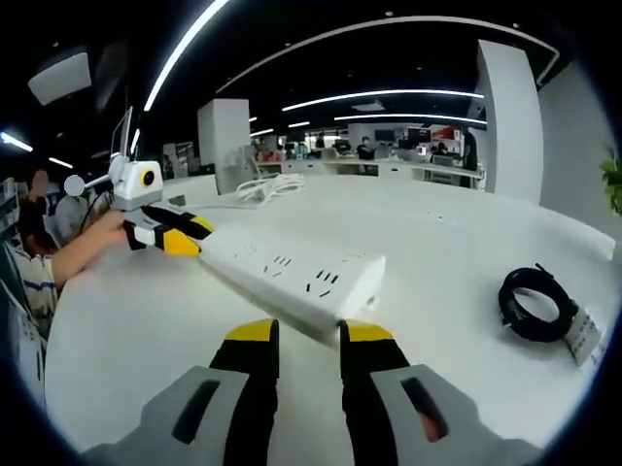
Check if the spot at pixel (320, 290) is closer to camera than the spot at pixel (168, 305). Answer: Yep
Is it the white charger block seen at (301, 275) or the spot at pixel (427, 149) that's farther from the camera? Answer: Of the white charger block seen at (301, 275) and the spot at pixel (427, 149), the more remote from the camera is the spot at pixel (427, 149).
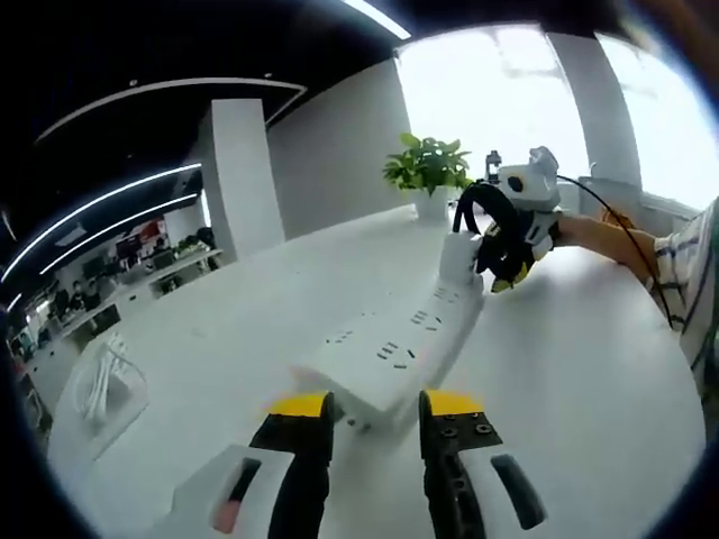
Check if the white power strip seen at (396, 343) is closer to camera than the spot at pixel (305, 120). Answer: Yep
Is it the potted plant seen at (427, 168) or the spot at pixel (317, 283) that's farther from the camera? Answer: Of the potted plant seen at (427, 168) and the spot at pixel (317, 283), the more remote from the camera is the potted plant seen at (427, 168).
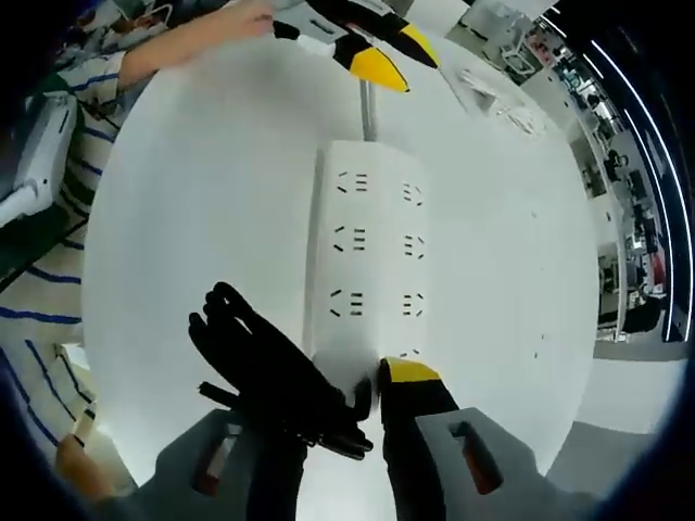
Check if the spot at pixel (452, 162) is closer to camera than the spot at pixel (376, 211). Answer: Nope
